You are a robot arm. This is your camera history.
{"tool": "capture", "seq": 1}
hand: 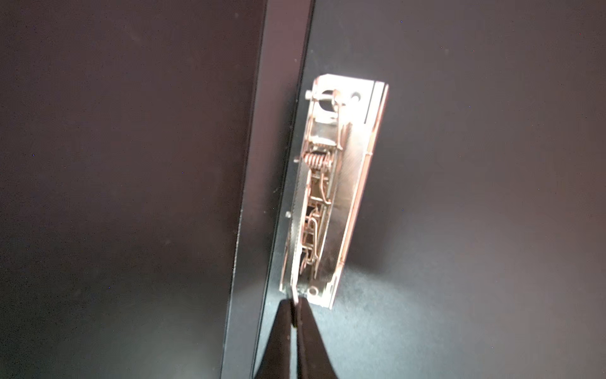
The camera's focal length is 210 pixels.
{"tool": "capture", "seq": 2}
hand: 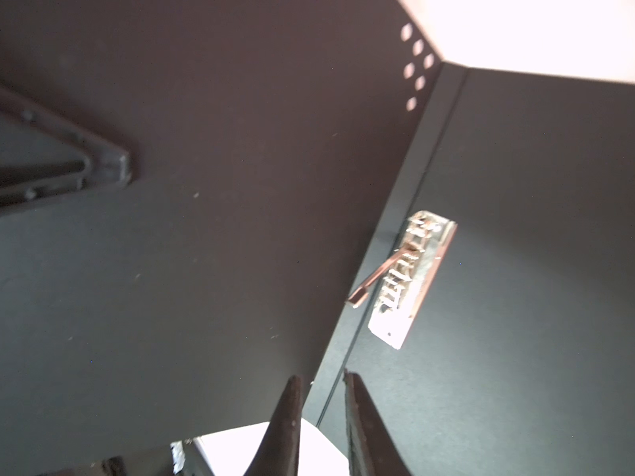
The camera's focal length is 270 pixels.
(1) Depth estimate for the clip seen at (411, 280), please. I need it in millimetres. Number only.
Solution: 204
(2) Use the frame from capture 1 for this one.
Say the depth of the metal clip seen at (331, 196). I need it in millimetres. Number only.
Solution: 91
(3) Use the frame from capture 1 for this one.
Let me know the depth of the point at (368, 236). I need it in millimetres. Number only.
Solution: 96
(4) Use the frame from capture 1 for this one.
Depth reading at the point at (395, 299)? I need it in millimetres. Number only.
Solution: 99
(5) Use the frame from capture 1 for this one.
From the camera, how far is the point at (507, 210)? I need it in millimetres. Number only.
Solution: 87
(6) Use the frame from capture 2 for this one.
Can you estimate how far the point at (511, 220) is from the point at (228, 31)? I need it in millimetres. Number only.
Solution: 195
